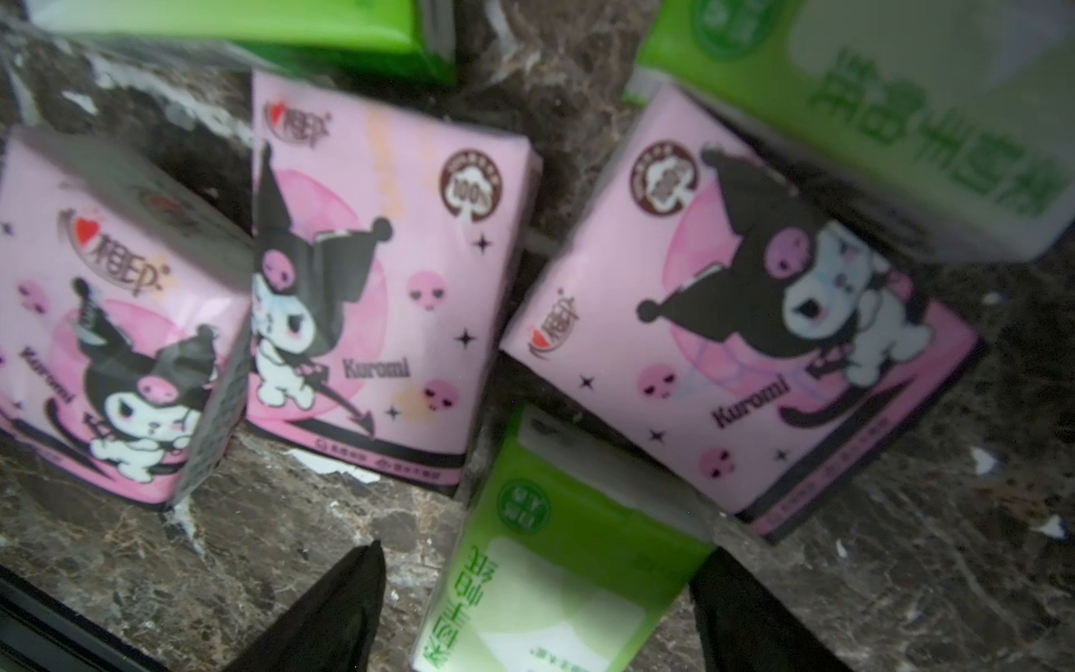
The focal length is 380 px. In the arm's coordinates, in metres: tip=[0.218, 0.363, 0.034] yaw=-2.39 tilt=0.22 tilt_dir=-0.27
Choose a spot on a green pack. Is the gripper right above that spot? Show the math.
Green pack: at (552, 581)
Where the gripper would land: (534, 558)
Error right in the image ≈ 0.005 m
Error up in the image ≈ 0.002 m
Image right, in the arm's axes = (cos(yaw), sin(yaw)) = (cos(-2.39), sin(-2.39)) = (-0.731, -0.683)
Image up, in the arm's axes = (-sin(yaw), cos(yaw)) = (0.683, -0.731)
Move = error right × image right + error up × image up = 0.005 × (-0.731, -0.683) + 0.002 × (0.683, -0.731) = (-0.002, -0.005) m
Goal = tip + move = (0.218, 0.363) + (-0.002, -0.005) = (0.216, 0.358) m
Length of the move = √((-0.002)² + (-0.005)²) = 0.005 m
Lined up (within 0.02 m)? 0.005 < 0.02, so yes
